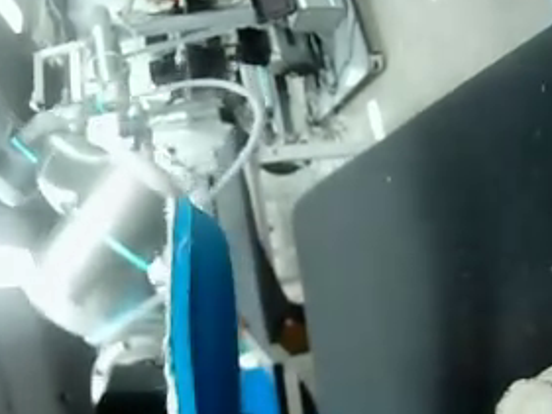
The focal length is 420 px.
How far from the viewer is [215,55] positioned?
380.3 centimetres

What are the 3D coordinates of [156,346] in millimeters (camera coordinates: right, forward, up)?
(-95, 306, -109)

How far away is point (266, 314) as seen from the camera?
1.255 m

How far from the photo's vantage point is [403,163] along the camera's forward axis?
32.0 centimetres

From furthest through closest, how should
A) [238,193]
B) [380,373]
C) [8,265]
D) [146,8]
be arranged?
1. [146,8]
2. [8,265]
3. [238,193]
4. [380,373]

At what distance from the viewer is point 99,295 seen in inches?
13.21

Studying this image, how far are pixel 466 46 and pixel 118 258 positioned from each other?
49.43 inches

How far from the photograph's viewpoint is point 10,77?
4.981 m

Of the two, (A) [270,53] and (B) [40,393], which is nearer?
(A) [270,53]

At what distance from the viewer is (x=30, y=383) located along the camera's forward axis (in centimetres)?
434.5

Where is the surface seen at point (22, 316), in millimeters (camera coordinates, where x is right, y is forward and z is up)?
(-3316, 4576, -1323)

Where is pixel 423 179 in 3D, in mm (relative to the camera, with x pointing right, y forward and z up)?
(108, 293, 24)

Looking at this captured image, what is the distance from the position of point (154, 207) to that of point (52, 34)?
7.294 m

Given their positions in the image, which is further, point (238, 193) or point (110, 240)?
point (238, 193)

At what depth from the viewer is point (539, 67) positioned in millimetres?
165

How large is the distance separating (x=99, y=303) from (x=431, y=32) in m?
1.428

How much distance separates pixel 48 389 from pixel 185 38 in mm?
5254

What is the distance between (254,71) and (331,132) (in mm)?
1072

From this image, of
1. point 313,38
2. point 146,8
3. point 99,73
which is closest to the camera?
point 99,73

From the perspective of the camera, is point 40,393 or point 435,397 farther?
point 40,393

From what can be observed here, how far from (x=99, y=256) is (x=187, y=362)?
0.283 metres

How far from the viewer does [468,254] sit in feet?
0.810

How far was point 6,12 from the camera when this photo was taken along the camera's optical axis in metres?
3.451
